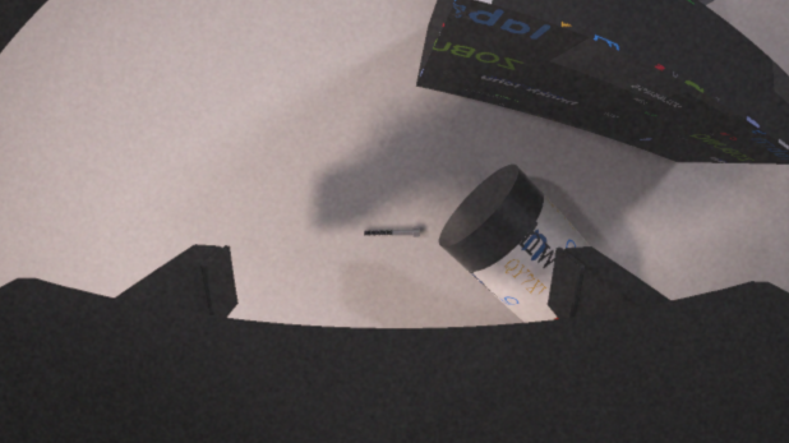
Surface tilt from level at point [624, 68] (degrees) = 90
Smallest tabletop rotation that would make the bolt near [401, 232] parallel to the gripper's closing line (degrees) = 1
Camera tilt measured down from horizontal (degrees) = 81
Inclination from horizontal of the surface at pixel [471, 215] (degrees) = 90
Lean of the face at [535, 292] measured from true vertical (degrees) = 62
